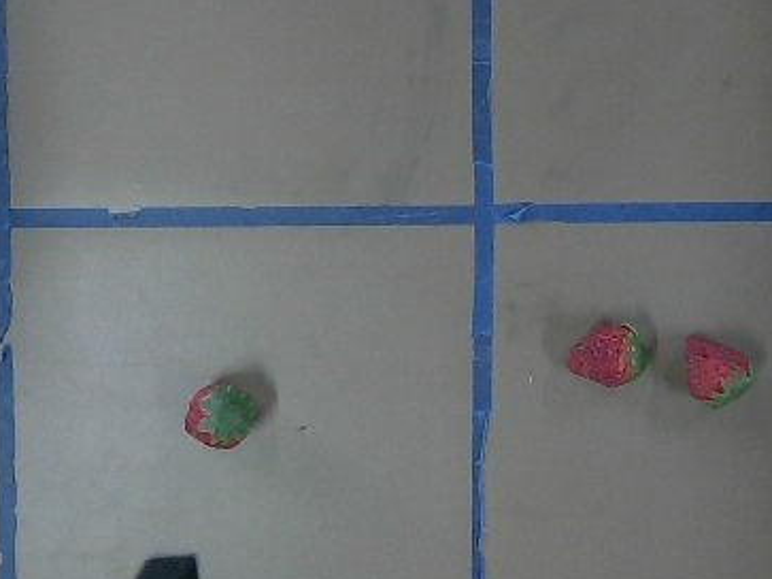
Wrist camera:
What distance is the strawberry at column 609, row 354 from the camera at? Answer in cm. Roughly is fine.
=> about 48 cm
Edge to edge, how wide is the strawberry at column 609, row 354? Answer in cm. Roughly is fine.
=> about 3 cm
